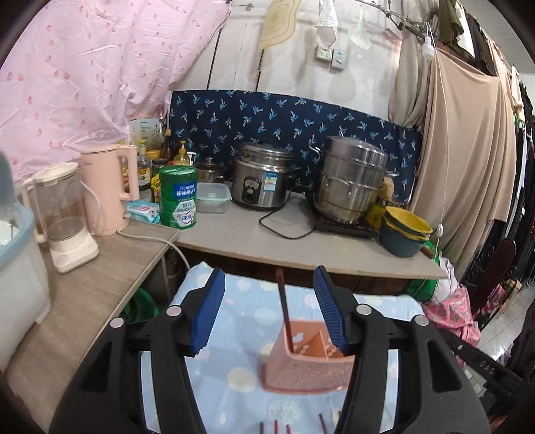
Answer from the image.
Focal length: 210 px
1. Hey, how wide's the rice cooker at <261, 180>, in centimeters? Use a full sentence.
The rice cooker at <261, 180> is approximately 23.7 cm in width.
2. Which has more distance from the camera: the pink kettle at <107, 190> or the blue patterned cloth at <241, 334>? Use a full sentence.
Of the two, the blue patterned cloth at <241, 334> and the pink kettle at <107, 190>, the farther is the pink kettle.
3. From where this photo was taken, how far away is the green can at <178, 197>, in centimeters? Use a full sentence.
Along the camera's viewing axis, the green can at <178, 197> is 56.6 cm out.
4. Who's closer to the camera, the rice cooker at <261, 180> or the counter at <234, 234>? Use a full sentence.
Of the rice cooker at <261, 180> and the counter at <234, 234>, the shallower in depth is the counter.
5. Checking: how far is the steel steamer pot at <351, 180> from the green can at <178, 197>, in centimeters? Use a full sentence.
Going straight from the steel steamer pot at <351, 180> to the green can at <178, 197> covers 58.5 cm.
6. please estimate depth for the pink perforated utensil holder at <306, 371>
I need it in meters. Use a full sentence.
Looking through the camera, the pink perforated utensil holder at <306, 371> is about 0.209 m away.
